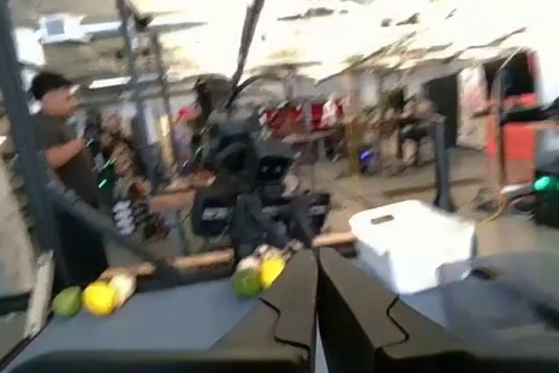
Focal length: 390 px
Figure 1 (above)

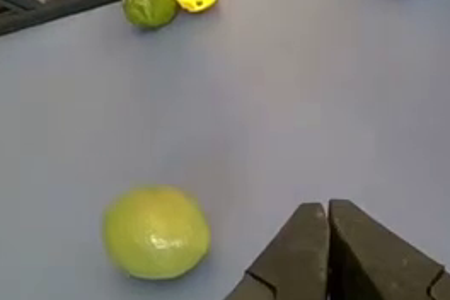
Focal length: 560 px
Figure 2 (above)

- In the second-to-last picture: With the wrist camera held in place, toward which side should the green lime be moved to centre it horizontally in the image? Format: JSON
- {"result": "right"}
